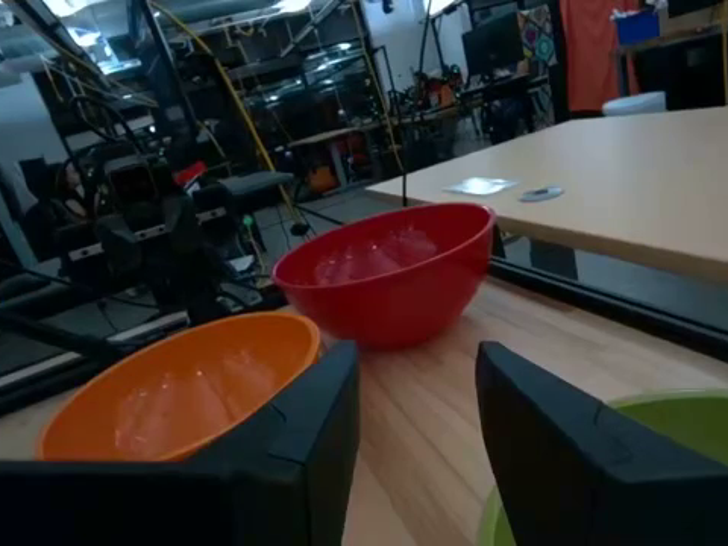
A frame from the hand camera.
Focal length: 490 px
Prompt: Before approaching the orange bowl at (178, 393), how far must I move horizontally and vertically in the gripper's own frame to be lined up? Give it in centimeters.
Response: 18.4 cm to the left, 20.2 cm down

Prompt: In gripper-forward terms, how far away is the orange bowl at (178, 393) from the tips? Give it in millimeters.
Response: 283 mm

